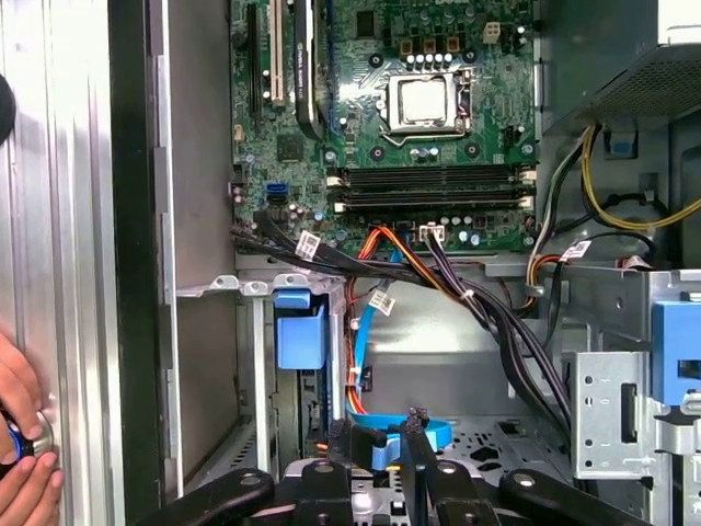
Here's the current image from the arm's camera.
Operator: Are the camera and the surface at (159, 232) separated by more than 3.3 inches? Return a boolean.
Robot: True
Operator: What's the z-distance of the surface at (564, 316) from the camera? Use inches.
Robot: Around 11.5 inches
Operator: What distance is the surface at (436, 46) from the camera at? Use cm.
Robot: Around 34.3 centimeters
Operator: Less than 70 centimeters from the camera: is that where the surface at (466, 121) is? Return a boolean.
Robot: True
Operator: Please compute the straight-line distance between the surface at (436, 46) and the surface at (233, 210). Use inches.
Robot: Around 8.3 inches
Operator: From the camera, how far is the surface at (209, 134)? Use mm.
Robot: Around 317 millimeters
